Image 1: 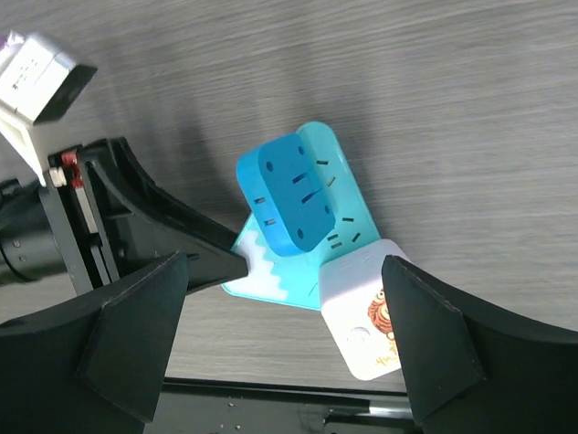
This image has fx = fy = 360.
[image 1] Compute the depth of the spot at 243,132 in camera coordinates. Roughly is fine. The spot at 243,132 sits about 27 cm away.
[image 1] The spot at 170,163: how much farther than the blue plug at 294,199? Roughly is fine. It's 9 cm farther away.
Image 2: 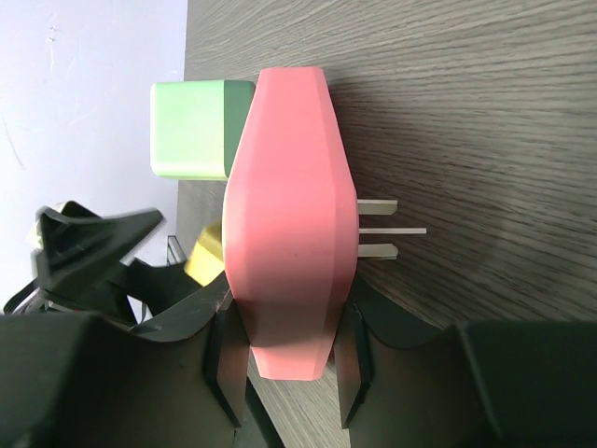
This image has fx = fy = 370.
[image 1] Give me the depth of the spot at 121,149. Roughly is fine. Around 24 cm.
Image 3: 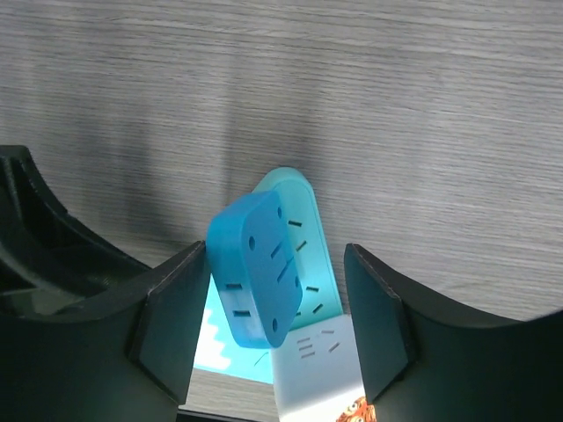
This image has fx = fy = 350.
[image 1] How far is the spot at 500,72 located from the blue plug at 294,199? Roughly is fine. 15 cm or so.
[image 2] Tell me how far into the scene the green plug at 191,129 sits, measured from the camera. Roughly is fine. Roughly 15 cm.
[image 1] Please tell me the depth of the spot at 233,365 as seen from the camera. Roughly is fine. Estimated at 34 cm.
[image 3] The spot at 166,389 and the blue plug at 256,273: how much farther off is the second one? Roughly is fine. Estimated 5 cm.
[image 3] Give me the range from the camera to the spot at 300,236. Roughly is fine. About 19 cm from the camera.
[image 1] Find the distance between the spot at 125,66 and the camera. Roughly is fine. The depth is 28 cm.
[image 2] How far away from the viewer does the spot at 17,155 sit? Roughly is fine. 51 cm from the camera.
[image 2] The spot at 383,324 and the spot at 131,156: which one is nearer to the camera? That would be the spot at 383,324.
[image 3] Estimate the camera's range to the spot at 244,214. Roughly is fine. The spot at 244,214 sits about 14 cm away.
